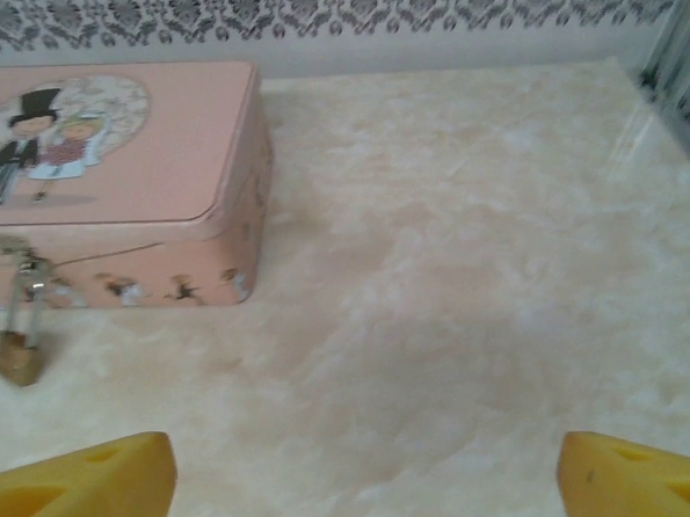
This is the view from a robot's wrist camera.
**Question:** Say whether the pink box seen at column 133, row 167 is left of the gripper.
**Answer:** Yes

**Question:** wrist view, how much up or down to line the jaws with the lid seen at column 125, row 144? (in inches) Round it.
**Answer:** A correction of 1 inch up.

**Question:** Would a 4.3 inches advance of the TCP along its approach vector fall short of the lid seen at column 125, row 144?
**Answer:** Yes

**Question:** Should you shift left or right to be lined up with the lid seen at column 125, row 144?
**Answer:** Confirmed: left.

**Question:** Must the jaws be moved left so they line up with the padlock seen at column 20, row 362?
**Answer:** Yes

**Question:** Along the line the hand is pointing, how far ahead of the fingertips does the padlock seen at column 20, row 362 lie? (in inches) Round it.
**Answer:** 6 inches in the pointing direction.

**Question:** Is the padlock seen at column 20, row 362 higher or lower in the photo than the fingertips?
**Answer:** The padlock seen at column 20, row 362 is higher in the photo.

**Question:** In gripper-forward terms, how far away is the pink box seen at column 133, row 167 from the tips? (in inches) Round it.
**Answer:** 8 inches forward.

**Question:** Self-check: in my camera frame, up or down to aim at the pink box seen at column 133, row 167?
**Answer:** It has to go up to point at the pink box seen at column 133, row 167.

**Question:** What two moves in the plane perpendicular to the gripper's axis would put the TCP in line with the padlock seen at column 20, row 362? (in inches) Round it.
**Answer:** Aligning the claw with the padlock seen at column 20, row 362 in the end effector's frame takes 8 inches left and 4 inches down.

